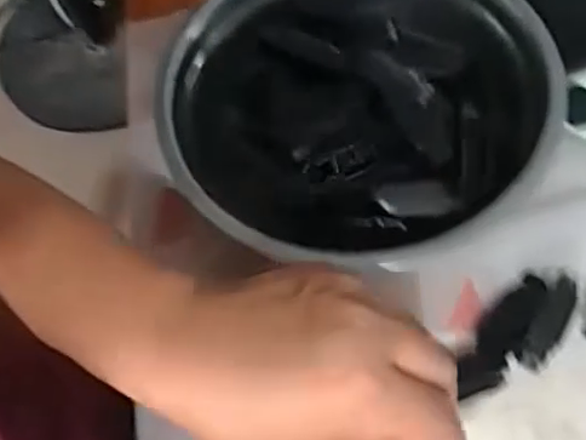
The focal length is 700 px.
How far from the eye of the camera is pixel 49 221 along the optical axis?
29.9cm

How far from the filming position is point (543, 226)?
14.37 inches

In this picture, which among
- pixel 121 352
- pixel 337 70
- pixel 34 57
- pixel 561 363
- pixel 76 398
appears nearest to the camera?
pixel 121 352

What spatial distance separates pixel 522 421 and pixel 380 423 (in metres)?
0.129

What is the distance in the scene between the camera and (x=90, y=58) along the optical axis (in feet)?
3.900

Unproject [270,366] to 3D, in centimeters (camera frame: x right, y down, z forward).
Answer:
(-0.8, 5.0, 24.0)

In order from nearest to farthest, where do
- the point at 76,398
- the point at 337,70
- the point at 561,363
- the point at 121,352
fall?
the point at 121,352 < the point at 76,398 < the point at 561,363 < the point at 337,70

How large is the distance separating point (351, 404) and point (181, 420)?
0.066 meters

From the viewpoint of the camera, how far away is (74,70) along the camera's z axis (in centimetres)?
119.9

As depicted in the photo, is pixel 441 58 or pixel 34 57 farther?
pixel 34 57

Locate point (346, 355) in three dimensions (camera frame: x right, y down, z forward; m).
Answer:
(0.018, 0.045, 0.233)

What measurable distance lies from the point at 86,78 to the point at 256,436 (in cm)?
105.8

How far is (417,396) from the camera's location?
246 mm

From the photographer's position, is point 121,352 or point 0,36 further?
point 0,36

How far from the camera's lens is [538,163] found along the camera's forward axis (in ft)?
1.089

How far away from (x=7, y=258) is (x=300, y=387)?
0.428 ft

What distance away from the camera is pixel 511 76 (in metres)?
0.372

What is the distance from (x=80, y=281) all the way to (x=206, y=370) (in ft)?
0.213

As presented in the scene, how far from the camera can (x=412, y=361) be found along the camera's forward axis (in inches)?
9.75

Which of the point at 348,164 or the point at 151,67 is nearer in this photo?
the point at 348,164

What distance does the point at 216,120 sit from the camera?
396mm

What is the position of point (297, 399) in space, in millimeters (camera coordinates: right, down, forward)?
(2, 61, 238)

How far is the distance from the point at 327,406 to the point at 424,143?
0.169 m
